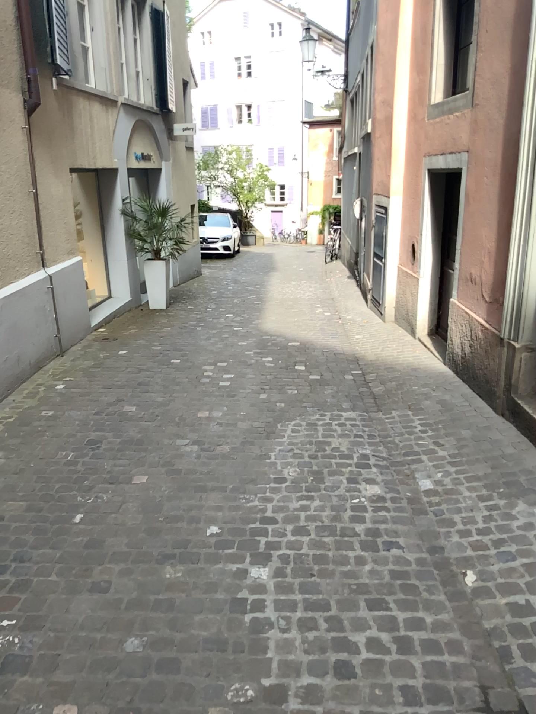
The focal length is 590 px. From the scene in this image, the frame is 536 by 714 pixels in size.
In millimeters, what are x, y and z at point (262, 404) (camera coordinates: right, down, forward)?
(-33, 417, 4469)

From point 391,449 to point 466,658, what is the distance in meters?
1.70

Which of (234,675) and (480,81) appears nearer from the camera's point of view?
(234,675)

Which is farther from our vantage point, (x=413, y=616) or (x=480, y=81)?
(x=480, y=81)

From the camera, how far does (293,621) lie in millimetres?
2191

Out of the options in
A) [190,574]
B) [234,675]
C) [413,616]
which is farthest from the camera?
[190,574]

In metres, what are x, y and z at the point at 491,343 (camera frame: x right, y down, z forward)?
(1.50, -0.04, 3.95)

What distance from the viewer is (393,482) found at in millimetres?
3229

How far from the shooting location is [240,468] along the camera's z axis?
3.42m

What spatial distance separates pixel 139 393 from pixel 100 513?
183cm

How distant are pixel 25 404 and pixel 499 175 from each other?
3682 mm

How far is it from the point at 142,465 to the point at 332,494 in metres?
1.12

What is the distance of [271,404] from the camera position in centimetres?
447

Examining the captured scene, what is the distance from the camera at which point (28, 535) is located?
273cm

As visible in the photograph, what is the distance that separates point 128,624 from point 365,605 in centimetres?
89

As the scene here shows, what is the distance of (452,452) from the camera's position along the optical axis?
3525 millimetres

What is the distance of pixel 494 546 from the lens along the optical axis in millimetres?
2605

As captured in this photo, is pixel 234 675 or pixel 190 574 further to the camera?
pixel 190 574

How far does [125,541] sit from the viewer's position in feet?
8.81

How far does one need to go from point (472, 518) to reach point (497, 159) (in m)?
2.34

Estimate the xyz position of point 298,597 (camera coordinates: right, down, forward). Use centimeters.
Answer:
(13, 97, 232)

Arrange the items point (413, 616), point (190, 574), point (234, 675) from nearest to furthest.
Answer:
point (234, 675), point (413, 616), point (190, 574)

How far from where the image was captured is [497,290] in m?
3.89
